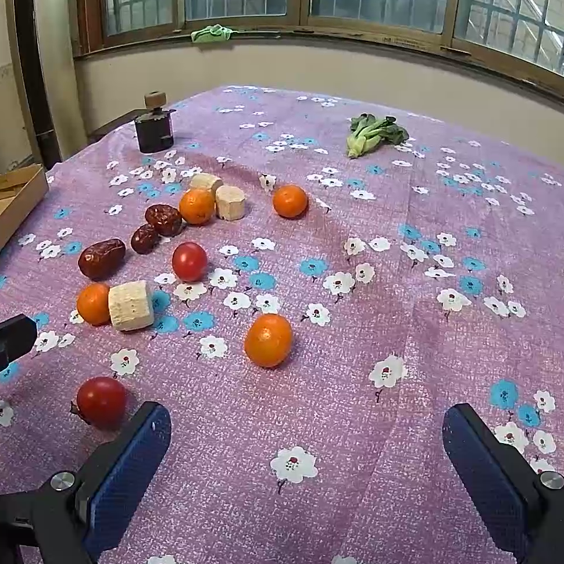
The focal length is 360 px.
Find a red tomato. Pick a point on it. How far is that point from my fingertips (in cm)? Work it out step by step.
Where the fingertips would meet: at (307, 404), depth ≈ 12.9 cm
Red tomato: at (190, 260), depth ≈ 27.4 cm
Ahead = object depth − fingertip depth = 27.4 − 12.9 = 14.5 cm
Right of the fingertips ≈ -9.2 cm
Down from the fingertips ≈ -7.2 cm
Total distance = √(ahead² + right² + down²) = √(14.5² + (-9.2)² + (-7.2)²) = 18.6 cm
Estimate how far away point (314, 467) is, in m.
0.189
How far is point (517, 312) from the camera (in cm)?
28.0
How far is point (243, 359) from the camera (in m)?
0.238
